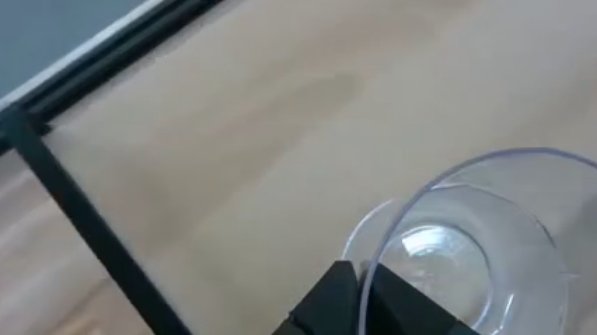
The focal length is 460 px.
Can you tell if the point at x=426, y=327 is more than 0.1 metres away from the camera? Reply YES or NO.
NO.

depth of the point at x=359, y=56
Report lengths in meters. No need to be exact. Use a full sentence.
The point at x=359, y=56 appears at a camera distance of 0.25 metres.

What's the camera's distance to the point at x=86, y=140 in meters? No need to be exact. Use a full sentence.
In camera coordinates, the point at x=86, y=140 has a depth of 0.22 metres.

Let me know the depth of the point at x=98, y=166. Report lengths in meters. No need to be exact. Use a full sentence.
Along the camera's viewing axis, the point at x=98, y=166 is 0.22 metres out.

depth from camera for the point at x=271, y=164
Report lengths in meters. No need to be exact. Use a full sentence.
Looking through the camera, the point at x=271, y=164 is about 0.23 metres away.

